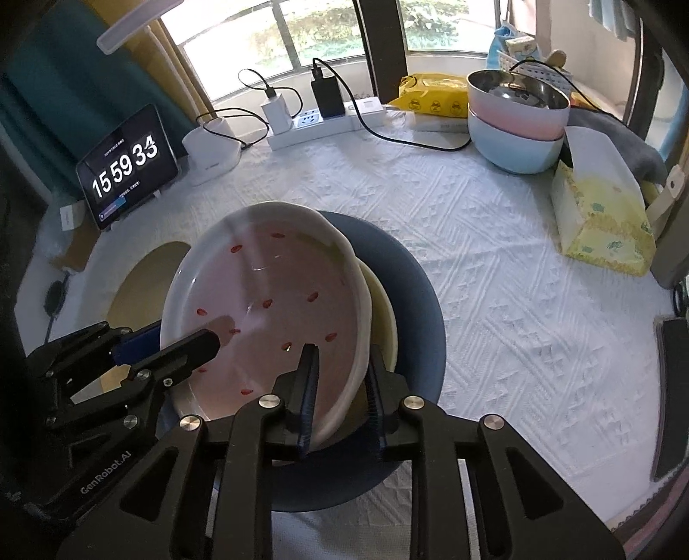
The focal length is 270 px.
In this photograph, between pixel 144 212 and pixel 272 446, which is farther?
pixel 144 212

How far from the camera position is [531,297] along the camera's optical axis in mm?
177

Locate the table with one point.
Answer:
[495, 267]

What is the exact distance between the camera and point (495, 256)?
0.204 metres

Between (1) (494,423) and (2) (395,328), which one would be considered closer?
(1) (494,423)

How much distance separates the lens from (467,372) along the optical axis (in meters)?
0.167

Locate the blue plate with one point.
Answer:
(414, 276)

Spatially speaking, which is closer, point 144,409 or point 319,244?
point 144,409

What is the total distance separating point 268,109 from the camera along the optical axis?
321 mm

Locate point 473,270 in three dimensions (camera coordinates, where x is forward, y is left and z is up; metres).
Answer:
(0.204, -0.111, 0.009)

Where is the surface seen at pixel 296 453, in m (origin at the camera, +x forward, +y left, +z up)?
(0.066, 0.013, -0.051)

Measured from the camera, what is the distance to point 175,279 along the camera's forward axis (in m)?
0.128

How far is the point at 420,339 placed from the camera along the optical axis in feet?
0.366

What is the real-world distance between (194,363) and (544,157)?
339 mm

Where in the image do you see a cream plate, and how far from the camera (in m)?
(381, 310), 0.118 m

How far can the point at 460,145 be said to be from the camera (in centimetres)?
29.0

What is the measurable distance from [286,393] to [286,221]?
0.079 m

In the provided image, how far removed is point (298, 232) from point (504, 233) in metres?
0.195

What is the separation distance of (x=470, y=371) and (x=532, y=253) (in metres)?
0.124

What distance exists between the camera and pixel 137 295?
0.880 feet
